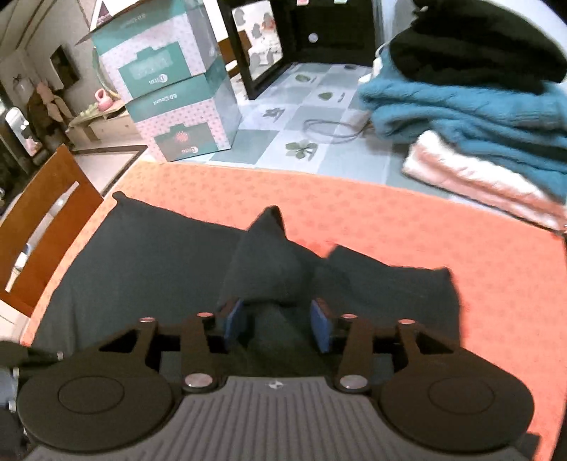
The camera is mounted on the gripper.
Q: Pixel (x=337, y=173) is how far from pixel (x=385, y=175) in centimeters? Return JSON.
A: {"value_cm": 7.0}
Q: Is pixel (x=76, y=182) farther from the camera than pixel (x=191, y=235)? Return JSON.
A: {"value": true}
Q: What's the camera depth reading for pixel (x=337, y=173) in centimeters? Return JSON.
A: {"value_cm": 36.0}
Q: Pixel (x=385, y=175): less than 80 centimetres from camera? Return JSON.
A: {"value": true}
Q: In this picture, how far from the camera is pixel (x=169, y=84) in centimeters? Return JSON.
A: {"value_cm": 33.3}
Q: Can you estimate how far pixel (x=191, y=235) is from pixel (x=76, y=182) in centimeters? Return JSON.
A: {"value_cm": 46.8}
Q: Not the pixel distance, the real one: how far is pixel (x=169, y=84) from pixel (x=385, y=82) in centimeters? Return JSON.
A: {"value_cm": 31.8}
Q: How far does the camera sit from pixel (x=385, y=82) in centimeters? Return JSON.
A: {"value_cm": 28.6}
